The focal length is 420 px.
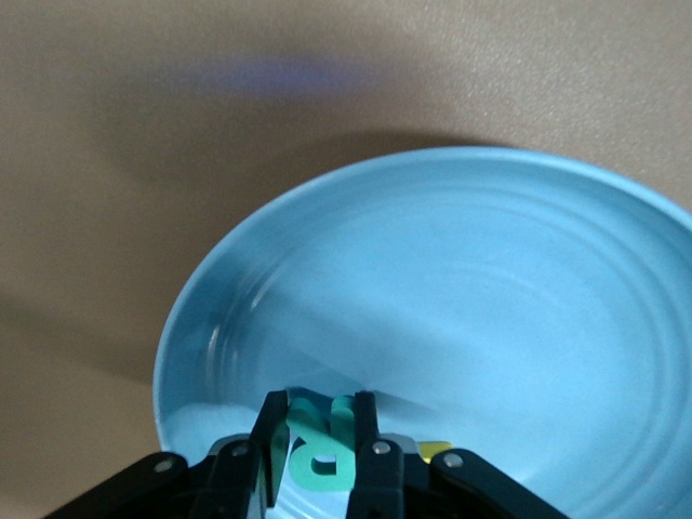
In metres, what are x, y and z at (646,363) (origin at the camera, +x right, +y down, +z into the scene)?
(0.098, 0.034, 0.137)

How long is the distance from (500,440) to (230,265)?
0.12 metres

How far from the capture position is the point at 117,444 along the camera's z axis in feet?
0.60

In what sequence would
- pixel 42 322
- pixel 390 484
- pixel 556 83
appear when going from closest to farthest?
pixel 390 484 → pixel 556 83 → pixel 42 322

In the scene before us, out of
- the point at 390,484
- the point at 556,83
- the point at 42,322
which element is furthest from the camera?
the point at 42,322

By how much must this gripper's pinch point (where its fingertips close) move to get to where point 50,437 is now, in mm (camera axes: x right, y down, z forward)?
(-122, 19, 20)

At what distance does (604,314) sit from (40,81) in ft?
0.63

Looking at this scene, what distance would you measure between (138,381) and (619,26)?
0.20 meters

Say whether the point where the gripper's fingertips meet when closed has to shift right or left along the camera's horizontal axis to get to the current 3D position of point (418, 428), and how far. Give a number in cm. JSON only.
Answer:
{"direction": "right", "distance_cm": 3.8}

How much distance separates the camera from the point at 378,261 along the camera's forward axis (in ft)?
0.44

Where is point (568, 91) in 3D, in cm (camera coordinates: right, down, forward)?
(6.2, -4.8, 11.6)

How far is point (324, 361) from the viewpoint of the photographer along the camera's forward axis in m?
0.15

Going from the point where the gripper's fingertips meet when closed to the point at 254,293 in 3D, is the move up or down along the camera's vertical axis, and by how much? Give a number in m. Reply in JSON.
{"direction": "up", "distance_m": 0.049}

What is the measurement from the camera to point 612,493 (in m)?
0.16

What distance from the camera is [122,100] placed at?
127 millimetres

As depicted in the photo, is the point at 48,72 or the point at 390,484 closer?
the point at 390,484

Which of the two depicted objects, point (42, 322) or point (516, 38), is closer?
point (516, 38)

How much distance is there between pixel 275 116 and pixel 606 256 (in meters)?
0.11

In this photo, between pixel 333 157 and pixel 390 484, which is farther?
pixel 333 157

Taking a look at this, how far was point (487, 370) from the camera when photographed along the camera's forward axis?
14.7 cm

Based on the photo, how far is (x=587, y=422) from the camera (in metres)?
0.15

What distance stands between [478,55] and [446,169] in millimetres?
34

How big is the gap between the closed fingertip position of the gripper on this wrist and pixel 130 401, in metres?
0.08

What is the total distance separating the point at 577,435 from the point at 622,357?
3.6 centimetres

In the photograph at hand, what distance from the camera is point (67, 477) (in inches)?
7.60

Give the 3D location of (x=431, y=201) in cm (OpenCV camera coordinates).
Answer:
(2.5, -1.7, 12.3)

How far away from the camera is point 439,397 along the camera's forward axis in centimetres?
15.3
